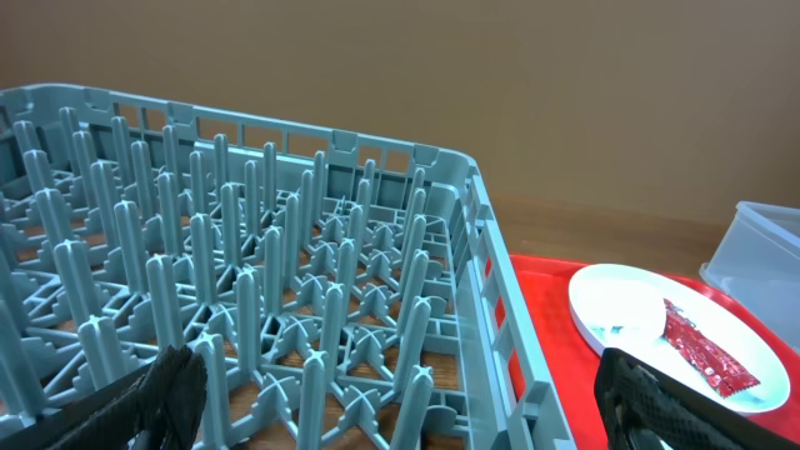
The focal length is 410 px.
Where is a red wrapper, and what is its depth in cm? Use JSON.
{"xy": [726, 375], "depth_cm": 33.8}
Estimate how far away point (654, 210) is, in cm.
67.2
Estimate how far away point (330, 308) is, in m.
0.240
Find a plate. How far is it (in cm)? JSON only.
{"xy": [606, 285], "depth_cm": 43.3}
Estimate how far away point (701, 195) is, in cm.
65.9
